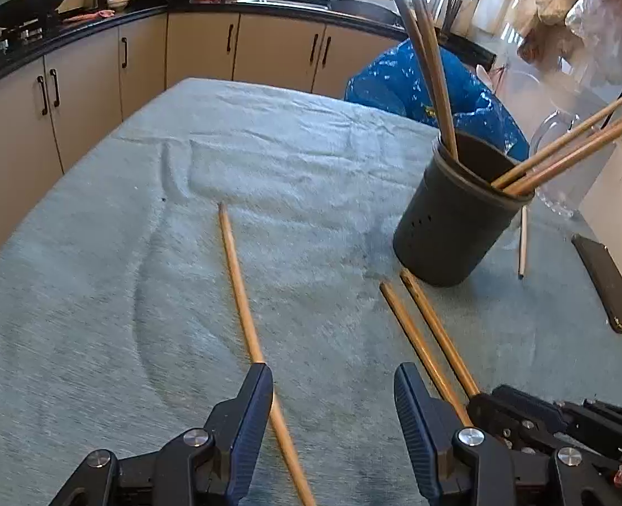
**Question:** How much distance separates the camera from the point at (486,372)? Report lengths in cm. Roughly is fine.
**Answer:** 21 cm.

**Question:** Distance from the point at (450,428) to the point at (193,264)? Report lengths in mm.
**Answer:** 197 mm.

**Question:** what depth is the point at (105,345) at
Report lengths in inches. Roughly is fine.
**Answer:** 7 in.

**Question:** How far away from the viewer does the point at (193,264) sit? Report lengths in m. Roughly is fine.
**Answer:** 0.23 m.

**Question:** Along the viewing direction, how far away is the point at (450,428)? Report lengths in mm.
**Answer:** 77 mm.

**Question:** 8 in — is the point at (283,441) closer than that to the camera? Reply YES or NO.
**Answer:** YES.

